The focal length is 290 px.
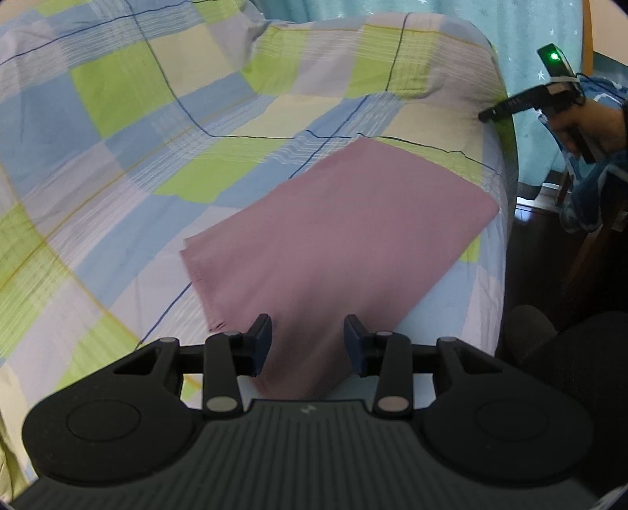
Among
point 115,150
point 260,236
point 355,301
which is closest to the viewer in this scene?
point 355,301

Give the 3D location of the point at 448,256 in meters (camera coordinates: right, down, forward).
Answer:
(0.108, 0.001, 0.208)

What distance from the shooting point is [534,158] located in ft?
2.12

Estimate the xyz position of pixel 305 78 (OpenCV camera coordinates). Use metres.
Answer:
(-0.011, -0.376, 0.539)

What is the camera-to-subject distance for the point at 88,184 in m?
0.34

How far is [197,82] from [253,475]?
0.64 meters

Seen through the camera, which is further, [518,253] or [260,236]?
[518,253]

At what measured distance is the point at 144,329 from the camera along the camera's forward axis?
208 mm

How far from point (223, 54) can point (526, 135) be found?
832 mm

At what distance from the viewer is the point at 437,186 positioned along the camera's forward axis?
249mm

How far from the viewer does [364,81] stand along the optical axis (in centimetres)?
49.0

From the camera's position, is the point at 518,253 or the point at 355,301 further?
the point at 518,253

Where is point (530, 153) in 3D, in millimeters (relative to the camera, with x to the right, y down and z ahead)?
(655, -300, 645)

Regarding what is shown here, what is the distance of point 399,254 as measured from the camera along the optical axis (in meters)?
0.21

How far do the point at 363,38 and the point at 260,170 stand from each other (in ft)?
1.25

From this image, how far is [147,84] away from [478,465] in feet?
2.02

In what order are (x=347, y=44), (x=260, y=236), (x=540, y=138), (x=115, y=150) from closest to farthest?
(x=260, y=236) → (x=115, y=150) → (x=347, y=44) → (x=540, y=138)

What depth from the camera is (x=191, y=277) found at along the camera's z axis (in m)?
0.24

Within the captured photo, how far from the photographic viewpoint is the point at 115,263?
0.28 metres

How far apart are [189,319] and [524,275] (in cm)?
81.5

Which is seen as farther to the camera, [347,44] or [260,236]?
[347,44]

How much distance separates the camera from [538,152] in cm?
62.8

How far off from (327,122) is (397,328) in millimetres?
360
